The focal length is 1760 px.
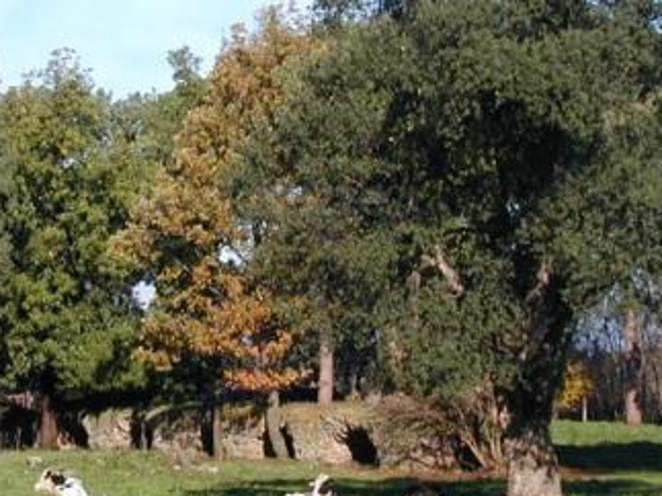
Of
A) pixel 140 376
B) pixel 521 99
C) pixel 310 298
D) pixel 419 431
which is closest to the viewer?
pixel 521 99

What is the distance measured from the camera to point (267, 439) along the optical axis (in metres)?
59.6

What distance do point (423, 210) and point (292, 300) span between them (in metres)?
6.76

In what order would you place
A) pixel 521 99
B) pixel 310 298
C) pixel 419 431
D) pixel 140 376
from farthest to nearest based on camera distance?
pixel 140 376 > pixel 419 431 > pixel 310 298 > pixel 521 99

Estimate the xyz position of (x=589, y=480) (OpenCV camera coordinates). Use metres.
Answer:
(6.29, 5.67, 43.42)

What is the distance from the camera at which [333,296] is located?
34332 mm

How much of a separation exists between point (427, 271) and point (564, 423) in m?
38.2

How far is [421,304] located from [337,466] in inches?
899

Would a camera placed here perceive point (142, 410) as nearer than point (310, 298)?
No

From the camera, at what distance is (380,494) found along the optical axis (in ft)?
133

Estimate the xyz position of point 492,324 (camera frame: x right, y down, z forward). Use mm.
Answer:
(2900, 1377, 31835)

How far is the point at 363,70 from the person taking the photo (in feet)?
106

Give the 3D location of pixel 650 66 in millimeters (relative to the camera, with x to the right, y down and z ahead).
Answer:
(5611, -3188, 31173)

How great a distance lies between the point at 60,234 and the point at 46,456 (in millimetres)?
9410

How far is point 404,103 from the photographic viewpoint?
32.6m

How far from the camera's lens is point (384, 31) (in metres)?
32.5

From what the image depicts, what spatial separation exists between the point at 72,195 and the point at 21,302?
4.32 m

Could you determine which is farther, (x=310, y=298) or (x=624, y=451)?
(x=624, y=451)

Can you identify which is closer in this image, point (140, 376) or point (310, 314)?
point (310, 314)

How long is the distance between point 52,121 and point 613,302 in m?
34.8

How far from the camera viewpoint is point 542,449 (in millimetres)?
33219

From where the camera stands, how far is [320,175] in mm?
33495

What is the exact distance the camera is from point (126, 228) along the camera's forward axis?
197 feet
